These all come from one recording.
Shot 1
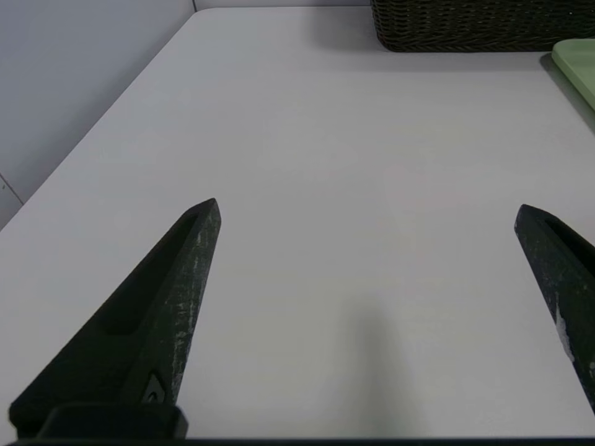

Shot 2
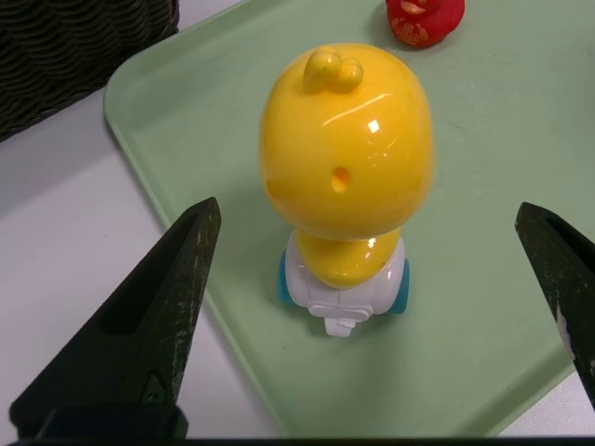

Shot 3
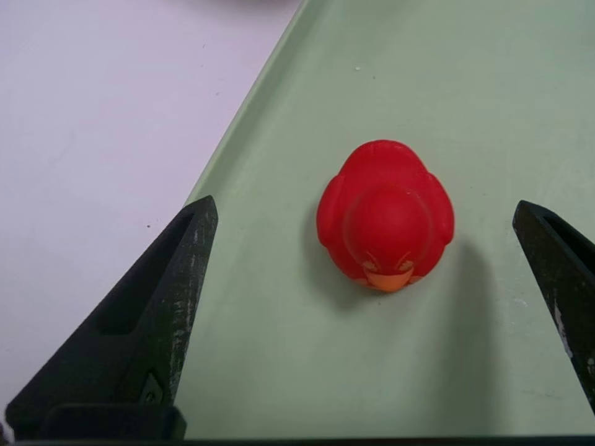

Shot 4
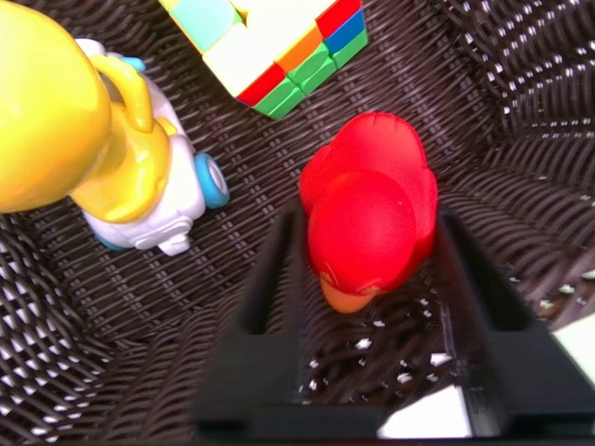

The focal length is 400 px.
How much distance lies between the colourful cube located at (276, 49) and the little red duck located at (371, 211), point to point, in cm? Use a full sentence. The actual distance between the colourful cube located at (276, 49) and the little red duck located at (371, 211) is close to 6.9 cm.
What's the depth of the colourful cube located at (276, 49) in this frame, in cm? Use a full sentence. The estimated depth of the colourful cube located at (276, 49) from the camera is 13.1 cm.
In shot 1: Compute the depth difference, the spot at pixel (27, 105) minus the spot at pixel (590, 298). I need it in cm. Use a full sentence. Taking the spot at pixel (590, 298) as the reference, the spot at pixel (27, 105) is farther away by 23.3 cm.
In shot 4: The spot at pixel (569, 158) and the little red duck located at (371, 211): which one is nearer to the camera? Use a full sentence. Of the spot at pixel (569, 158) and the little red duck located at (371, 211), the camera is closer to the little red duck located at (371, 211).
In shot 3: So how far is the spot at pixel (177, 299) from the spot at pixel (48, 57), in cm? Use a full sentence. In the real scene, the spot at pixel (177, 299) and the spot at pixel (48, 57) are separated by 18.6 cm, point to point.
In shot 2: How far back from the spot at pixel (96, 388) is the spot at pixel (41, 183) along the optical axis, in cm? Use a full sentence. Along the optical axis, the spot at pixel (41, 183) lies beyond the spot at pixel (96, 388) by 16.8 cm.
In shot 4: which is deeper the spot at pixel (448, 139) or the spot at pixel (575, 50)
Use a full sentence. Of the spot at pixel (448, 139) and the spot at pixel (575, 50), the one with the larger depth is the spot at pixel (448, 139).
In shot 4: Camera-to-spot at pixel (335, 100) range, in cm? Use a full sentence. The spot at pixel (335, 100) lies at roughly 19.0 cm from the camera.
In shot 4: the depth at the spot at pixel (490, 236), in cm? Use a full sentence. The spot at pixel (490, 236) is at a depth of 12.8 cm.
